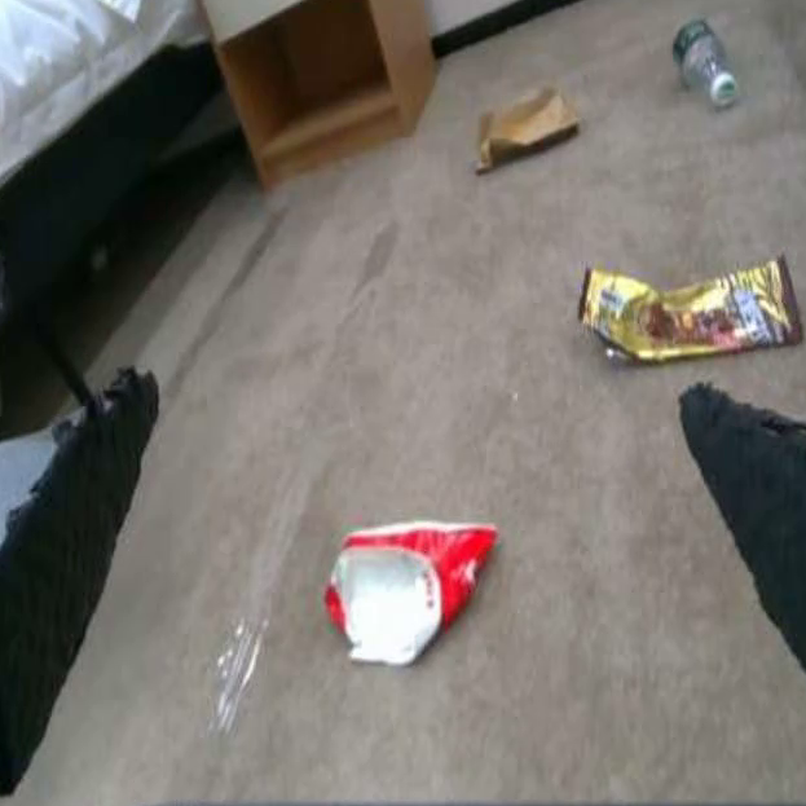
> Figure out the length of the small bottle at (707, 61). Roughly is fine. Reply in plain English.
Around 14 centimetres long.
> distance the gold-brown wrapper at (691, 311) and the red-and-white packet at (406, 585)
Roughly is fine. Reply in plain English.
approx 37 centimetres
